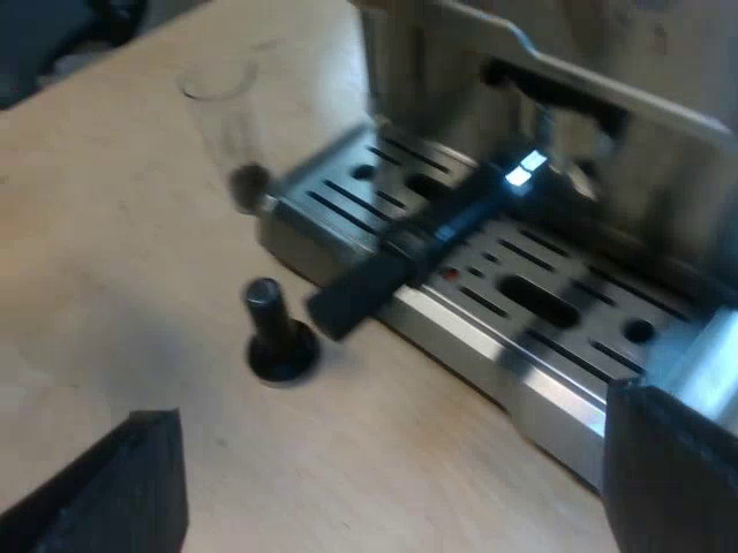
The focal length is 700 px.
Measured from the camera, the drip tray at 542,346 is 39.8 centimeters away.
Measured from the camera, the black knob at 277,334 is 44.4 centimeters away.
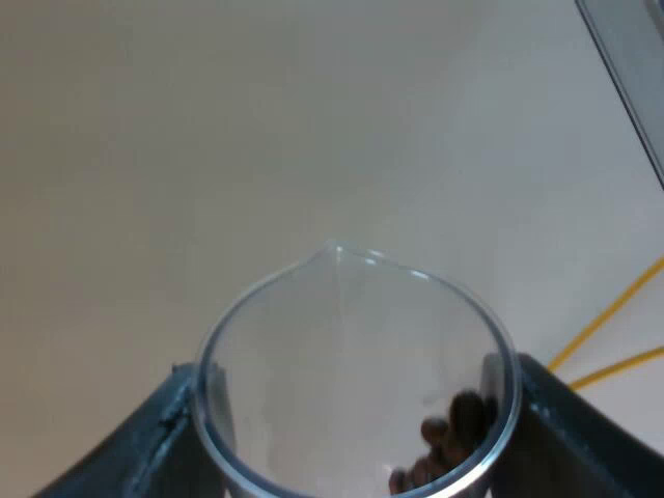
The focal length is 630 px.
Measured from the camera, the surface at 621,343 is 84.9 centimeters away.
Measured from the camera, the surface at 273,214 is 81.1 centimeters away.
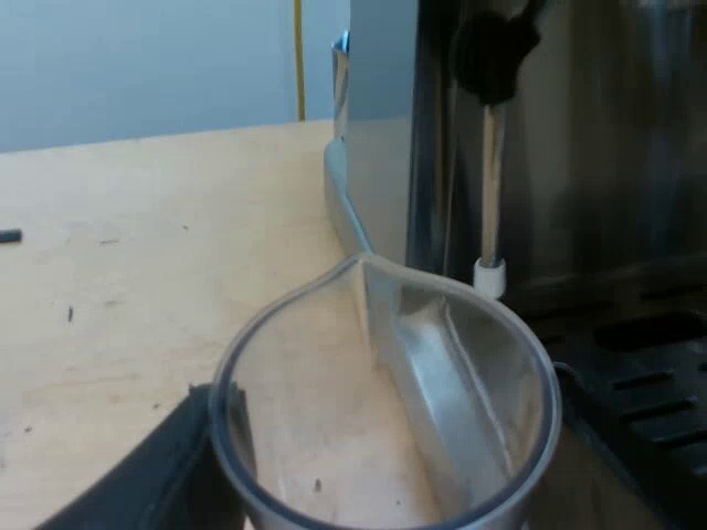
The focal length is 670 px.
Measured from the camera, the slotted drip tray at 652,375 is 28.4 centimeters away.
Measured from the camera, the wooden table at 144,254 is 43.7 centimeters away.
